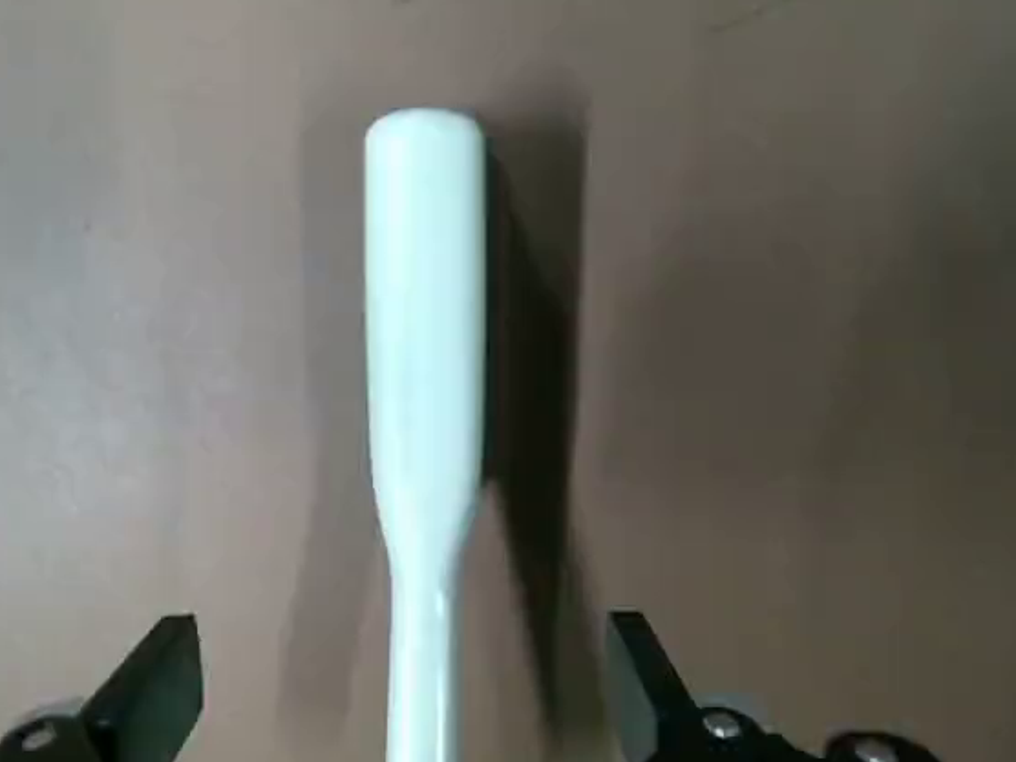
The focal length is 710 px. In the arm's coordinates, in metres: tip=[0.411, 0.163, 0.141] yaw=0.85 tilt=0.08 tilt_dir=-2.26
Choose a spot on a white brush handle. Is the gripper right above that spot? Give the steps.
White brush handle: at (423, 152)
Where the gripper would land: (440, 516)
Gap right in the picture ≈ -0.004 m
Gap up in the picture ≈ 0.115 m
Picture right, in the arm's axes = (cos(yaw), sin(yaw)) = (cos(0.85), sin(0.85)) = (0.660, 0.751)
Picture up, in the arm's axes = (-sin(yaw), cos(yaw)) = (-0.751, 0.660)
Move = gap right × picture right + gap up × picture up = -0.004 × (0.660, 0.751) + 0.115 × (-0.751, 0.660) = (-0.089, 0.073) m
New position = tip + move = (0.411, 0.163) + (-0.089, 0.073) = (0.322, 0.236) m
Distance to move = √((-0.089)² + 0.073²) = 0.115 m
Lined up (within 0.02 m)? 0.115 ≥ 0.02, so no
